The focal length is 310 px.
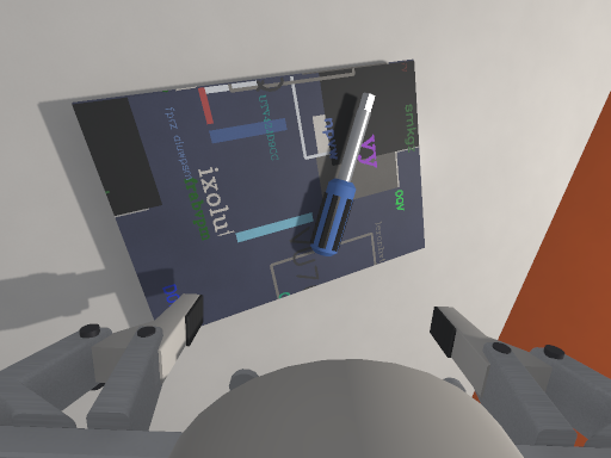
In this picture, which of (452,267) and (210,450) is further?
(452,267)

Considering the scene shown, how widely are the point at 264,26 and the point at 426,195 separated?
0.566 ft

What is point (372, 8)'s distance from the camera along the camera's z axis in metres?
0.205

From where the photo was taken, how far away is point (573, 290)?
0.473 metres

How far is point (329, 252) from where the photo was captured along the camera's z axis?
193 mm

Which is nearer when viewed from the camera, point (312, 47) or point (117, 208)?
point (117, 208)

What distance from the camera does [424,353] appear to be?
0.303 m

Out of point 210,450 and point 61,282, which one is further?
point 61,282

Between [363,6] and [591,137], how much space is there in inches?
20.82

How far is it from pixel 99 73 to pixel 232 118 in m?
0.071

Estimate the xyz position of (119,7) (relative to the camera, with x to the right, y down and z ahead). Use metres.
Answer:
(-0.095, -0.114, 0.159)

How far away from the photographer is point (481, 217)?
28.7cm

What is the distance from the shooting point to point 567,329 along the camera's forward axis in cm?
46.7

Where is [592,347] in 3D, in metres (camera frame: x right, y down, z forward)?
(0.405, 0.168, 0.436)

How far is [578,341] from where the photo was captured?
0.452 metres

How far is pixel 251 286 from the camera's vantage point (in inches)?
7.86

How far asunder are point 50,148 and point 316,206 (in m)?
0.149
